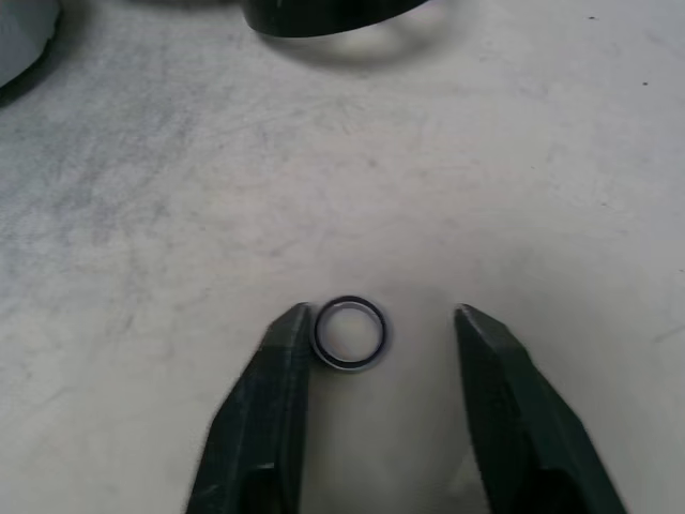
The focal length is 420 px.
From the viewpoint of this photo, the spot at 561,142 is 13.7cm away.
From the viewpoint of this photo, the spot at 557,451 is 6.3cm away.
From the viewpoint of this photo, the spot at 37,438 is 9.6cm away.
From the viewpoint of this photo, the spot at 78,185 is 12.5cm away.
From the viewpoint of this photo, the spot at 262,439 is 6.6cm away.
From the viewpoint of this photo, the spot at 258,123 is 13.7cm away.
